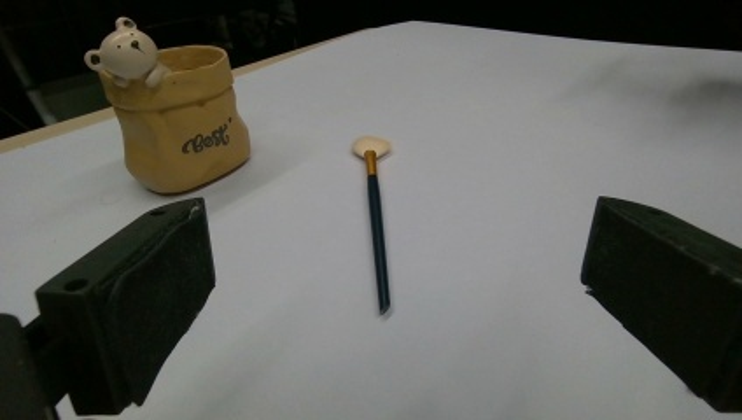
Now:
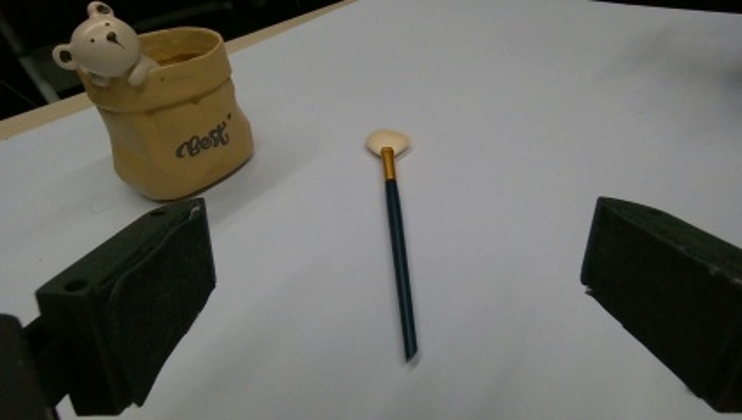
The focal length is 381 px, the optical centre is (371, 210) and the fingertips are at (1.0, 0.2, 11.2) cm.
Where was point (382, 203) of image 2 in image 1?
[365, 198]
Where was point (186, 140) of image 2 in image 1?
[191, 138]
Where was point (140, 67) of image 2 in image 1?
[156, 72]
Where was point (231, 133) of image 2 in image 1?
[231, 135]
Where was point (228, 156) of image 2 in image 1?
[227, 155]
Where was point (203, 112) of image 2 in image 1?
[208, 114]
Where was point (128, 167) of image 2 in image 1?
[138, 161]
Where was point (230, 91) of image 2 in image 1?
[231, 99]
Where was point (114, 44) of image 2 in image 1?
[137, 50]
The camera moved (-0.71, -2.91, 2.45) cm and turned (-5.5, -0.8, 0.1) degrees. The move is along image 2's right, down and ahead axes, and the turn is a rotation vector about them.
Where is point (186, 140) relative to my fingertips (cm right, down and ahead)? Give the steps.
Match in image 1: (191, 138)
Lens distortion: small
Corrected for the turn = (191, 138) rotated by (5.5, 0.8, -0.1) degrees = (193, 100)
Parallax in y = 100 - 140 = -40 px
Pixels from centre = 100 - 210 = -110 px
Depth = (focal length * move down - pixels from centre * move ahead) / parallax = (381 * (-2.91) - (-110) * 2.45) / (-40) = (-1108.71 - (-269.5)) / (-40) = -839.21 / (-40) = 21.0 cm
Right of the camera = (x - centre x) * depth / focal length = (186 - 371) * 21.0 / 381 = -10.2 cm
Down from the camera = (y - centre y) * depth / focal length = (140 - 210) * 21.0 / 381 = -3.9 cm
Offset = (right, down, depth) - fingertips = (-10.2, -3.9, 21.0) - (1.0, 0.2, 11.2) = (-11.2, -4.1, 9.8) cm
Would the fingertips close on that exact spot? no
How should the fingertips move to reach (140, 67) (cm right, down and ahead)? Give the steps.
Match in image 1: (156, 72)
Lens distortion: small
Corrected for the turn = (156, 72) rotated by (5.5, 0.8, -0.1) degrees = (154, 31)
Parallax in y = 31 - 67 = -36 px
Pixels from centre = 31 - 210 = -179 px
Depth = (focal length * move down - pixels from centre * move ahead) / parallax = (381 * (-2.91) - (-179) * 2.45) / (-36) = (-1108.71 - (-438.55)) / (-36) = -670.16 / (-36) = 18.6 cm
Right of the camera: about -11.4 cm
Down from the camera: about -7.1 cm
Offset = (right, down, depth) - fingertips = (-11.4, -7.1, 18.6) - (1.0, 0.2, 11.2) = (-12.4, -7.3, 7.4) cm
Would the fingertips close on that exact spot? no
